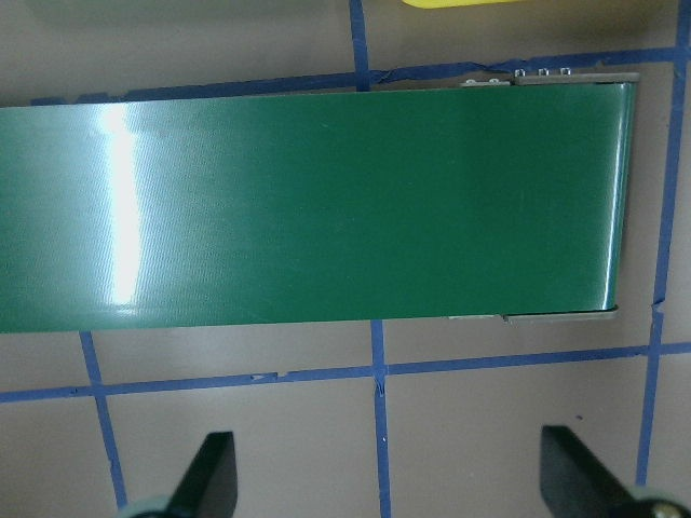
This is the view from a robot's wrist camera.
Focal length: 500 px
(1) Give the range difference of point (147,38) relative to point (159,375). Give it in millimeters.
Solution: Just about -70 millimeters.
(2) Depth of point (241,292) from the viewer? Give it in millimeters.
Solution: Looks like 336 millimeters.
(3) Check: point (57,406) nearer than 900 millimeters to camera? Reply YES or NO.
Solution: YES
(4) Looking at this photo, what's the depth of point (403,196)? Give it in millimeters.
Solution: Roughly 321 millimeters.
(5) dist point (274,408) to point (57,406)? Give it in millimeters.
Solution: It's about 190 millimeters.
